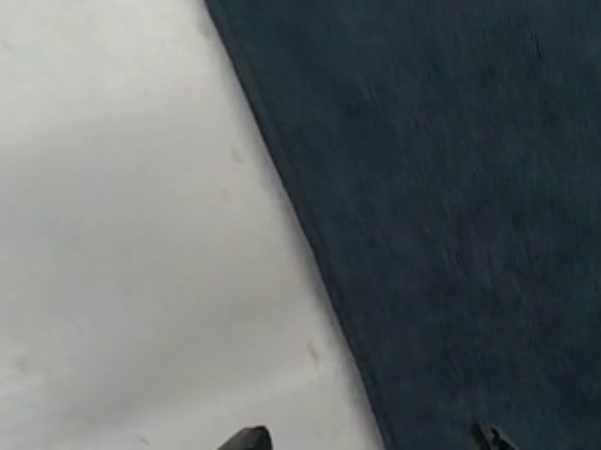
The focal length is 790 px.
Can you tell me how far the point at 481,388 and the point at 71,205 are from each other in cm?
12.1

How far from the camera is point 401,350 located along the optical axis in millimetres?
216

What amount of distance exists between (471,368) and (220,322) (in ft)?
0.24

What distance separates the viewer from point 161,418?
0.686 ft

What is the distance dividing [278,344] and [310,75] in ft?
0.23

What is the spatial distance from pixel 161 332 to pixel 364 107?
0.253 ft

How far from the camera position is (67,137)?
195 mm

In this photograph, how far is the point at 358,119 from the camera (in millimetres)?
201

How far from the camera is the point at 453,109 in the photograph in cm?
20.4

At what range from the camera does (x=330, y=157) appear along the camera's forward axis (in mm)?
203

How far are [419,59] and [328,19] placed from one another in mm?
25

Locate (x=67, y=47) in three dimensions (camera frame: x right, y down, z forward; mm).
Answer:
(-52, -40, 193)

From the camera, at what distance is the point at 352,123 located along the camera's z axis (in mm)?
201

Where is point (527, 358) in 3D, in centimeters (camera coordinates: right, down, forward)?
(6.6, 3.9, 22.1)

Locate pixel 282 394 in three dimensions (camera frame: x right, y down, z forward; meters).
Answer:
(-0.005, 0.046, 0.214)

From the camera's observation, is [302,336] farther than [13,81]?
Yes

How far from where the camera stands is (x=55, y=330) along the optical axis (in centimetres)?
20.2

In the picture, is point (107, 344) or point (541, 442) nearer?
point (107, 344)

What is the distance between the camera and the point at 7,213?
0.20 meters

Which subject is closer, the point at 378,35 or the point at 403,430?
the point at 378,35

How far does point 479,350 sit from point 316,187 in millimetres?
67
